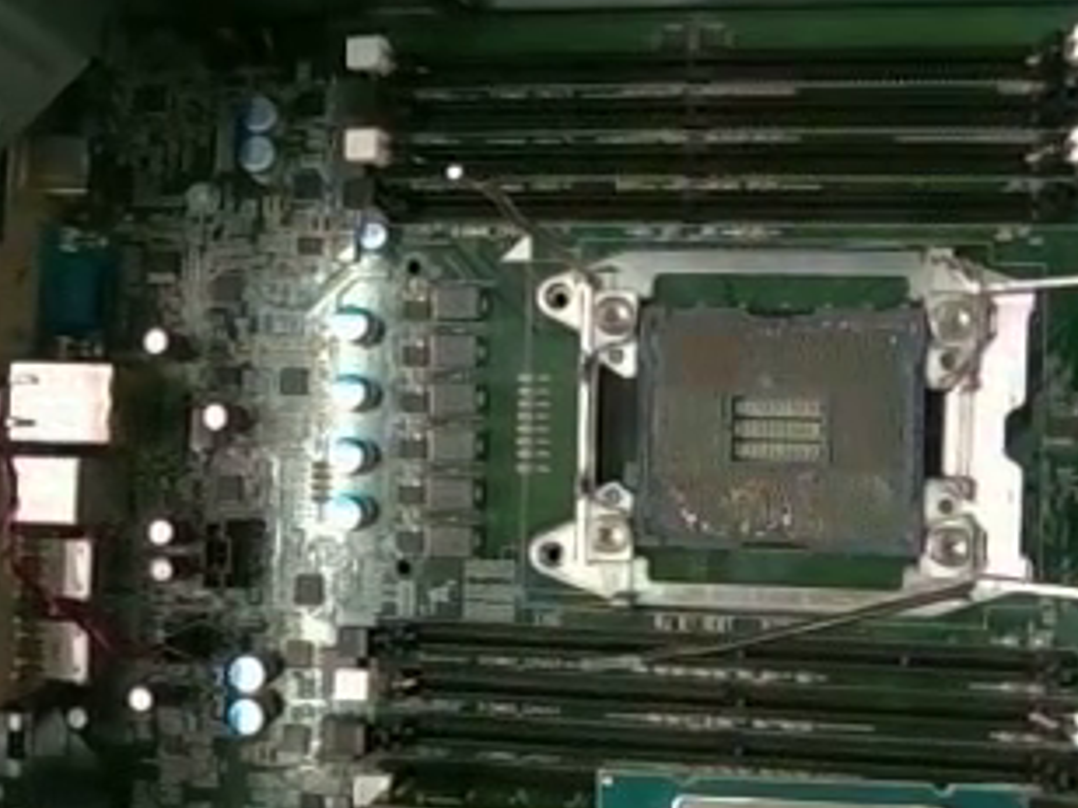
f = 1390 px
Q: Is there more horizontal room between the motherboard at x=943, y=400 and the right edge of the photo than between it and the left edge?
A: no
Q: Which side of the image, left or right, is nearer to the chip at x=782, y=417?
A: right
